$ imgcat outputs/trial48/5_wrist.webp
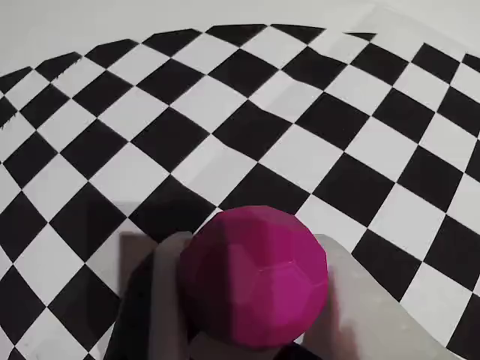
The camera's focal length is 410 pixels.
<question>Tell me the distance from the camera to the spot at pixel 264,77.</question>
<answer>153mm</answer>
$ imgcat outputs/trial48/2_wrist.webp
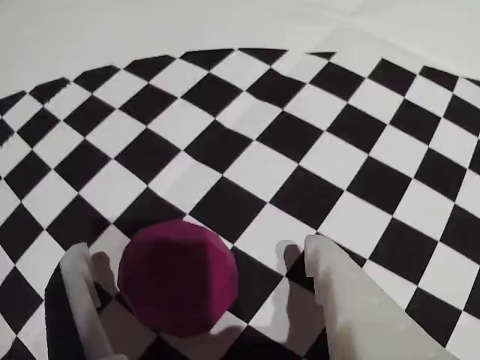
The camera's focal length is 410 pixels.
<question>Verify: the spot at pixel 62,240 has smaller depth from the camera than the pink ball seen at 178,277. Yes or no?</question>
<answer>No</answer>
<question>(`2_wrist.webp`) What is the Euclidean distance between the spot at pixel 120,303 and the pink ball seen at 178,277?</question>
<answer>39mm</answer>
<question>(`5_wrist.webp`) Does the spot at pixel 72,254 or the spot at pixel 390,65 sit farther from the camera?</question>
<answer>The spot at pixel 390,65</answer>
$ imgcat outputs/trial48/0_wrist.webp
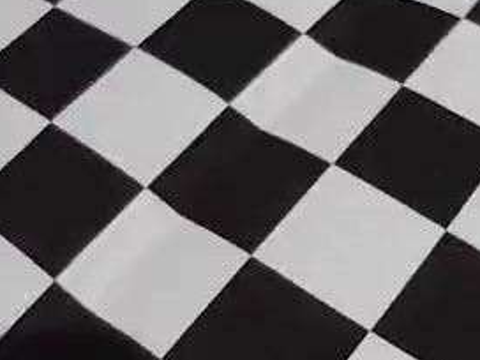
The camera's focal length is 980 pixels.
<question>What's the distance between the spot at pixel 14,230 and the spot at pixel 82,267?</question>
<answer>13mm</answer>
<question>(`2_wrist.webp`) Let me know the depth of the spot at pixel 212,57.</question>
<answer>189mm</answer>
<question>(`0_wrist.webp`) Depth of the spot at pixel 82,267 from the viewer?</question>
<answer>137mm</answer>
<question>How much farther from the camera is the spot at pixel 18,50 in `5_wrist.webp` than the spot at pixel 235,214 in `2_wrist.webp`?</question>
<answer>30mm</answer>
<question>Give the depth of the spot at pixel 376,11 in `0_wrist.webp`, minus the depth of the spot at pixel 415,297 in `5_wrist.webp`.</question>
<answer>60mm</answer>
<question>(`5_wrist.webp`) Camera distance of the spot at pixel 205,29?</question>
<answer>170mm</answer>
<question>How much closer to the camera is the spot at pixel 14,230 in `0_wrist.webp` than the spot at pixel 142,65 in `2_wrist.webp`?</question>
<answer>46mm</answer>
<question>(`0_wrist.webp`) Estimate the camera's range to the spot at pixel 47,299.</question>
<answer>134mm</answer>
